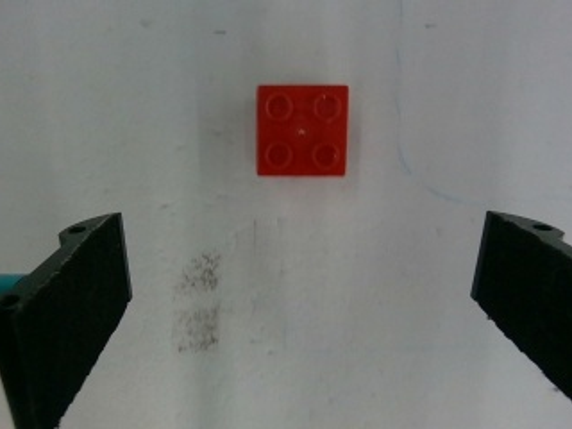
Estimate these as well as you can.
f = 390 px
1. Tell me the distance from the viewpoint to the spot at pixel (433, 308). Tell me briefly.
About 194 mm from the camera.
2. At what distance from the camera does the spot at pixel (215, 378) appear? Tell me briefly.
Maybe 194 mm.
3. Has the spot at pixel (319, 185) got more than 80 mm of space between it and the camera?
yes
